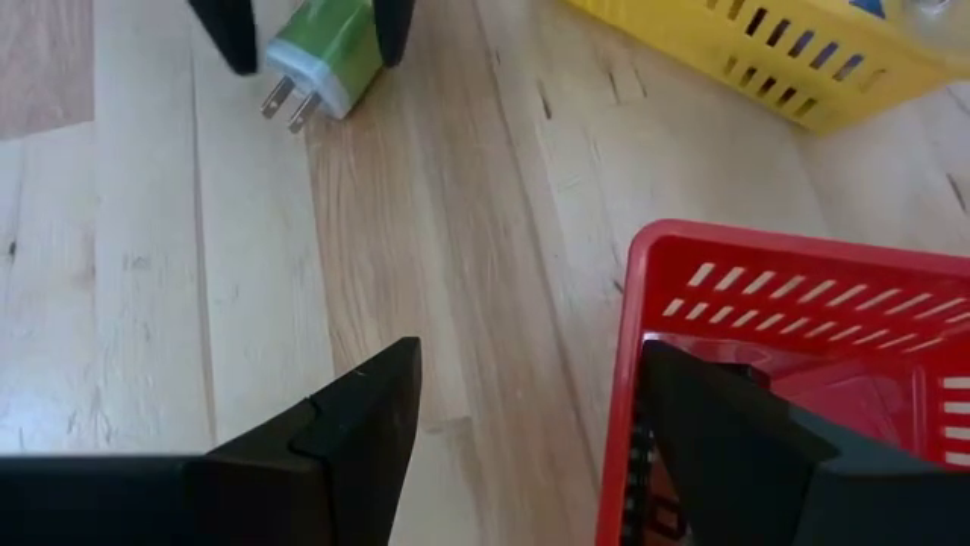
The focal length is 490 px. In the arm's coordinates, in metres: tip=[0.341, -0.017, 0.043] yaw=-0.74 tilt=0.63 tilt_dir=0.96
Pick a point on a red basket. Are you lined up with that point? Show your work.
Red basket: pixel (787, 364)
Going straight down, the gripper lands at: (533, 378)
Error right in the picture: about 0.079 m
Error up in the picture: about 0.003 m
Picture right, in the arm's axes = (cos(yaw), sin(yaw)) = (cos(-0.74), sin(-0.74)) = (0.738, -0.674)
Picture up, in the arm's axes = (-sin(yaw), cos(yaw)) = (0.674, 0.738)
Move = error right * picture right + error up * picture up = 0.079 * (0.738, -0.674) + 0.003 * (0.674, 0.738) = (0.060, -0.051) m
Target = tip + move = (0.341, -0.017) + (0.060, -0.051) = (0.401, -0.068) m
Distance to move = sqrt(0.060^2 + (-0.051)^2) = 0.079 m
Lined up (within 0.02 m)? 0.079 >= 0.02, so no
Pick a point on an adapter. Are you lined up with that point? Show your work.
Adapter: pixel (323, 69)
Going straight down, the gripper lands at: (533, 378)
Error right in the picture: about -0.069 m
Error up in the picture: about 0.101 m
Picture right, in the arm's axes = (cos(yaw), sin(yaw)) = (cos(-0.74), sin(-0.74)) = (0.738, -0.674)
Picture up, in the arm's axes = (-sin(yaw), cos(yaw)) = (0.674, 0.738)
Move = error right * picture right + error up * picture up = -0.069 * (0.738, -0.674) + 0.101 * (0.674, 0.738) = (0.017, 0.121) m
Target = tip + move = (0.341, -0.017) + (0.017, 0.121) = (0.358, 0.104) m
Distance to move = sqrt(0.017^2 + 0.121^2) = 0.122 m
Lined up (within 0.02 m)? 0.122 >= 0.02, so no
